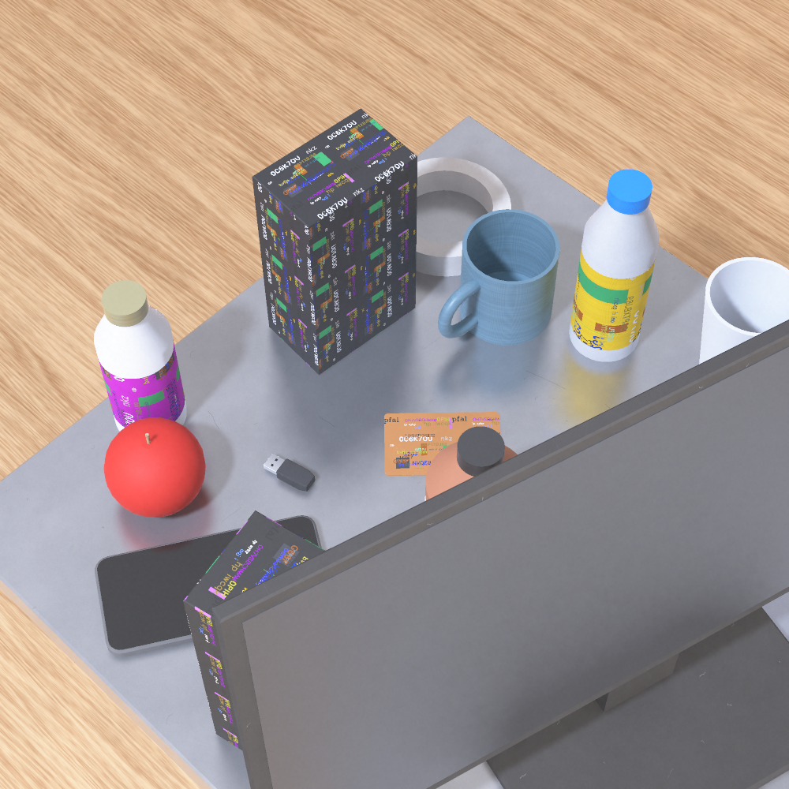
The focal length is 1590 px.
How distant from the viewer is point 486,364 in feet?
3.98

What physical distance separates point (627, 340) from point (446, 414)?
148 mm

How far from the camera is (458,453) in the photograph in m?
1.00

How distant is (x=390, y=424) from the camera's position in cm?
118.3

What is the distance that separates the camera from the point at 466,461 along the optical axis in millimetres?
994

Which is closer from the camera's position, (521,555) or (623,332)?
(521,555)

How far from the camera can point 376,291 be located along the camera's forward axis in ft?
3.89

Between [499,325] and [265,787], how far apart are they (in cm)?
49.3

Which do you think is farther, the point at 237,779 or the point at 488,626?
the point at 237,779

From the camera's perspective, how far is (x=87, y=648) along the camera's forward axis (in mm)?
1083

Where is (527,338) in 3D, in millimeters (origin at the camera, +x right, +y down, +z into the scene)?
(102, -43, 1223)

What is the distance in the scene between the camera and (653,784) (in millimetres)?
1017

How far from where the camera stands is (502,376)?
1.21 metres

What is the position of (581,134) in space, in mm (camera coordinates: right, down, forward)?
(274, -380, 2329)

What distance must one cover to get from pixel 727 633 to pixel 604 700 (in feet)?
0.35

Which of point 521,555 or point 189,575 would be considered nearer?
point 521,555

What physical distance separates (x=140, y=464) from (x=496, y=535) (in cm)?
43.3
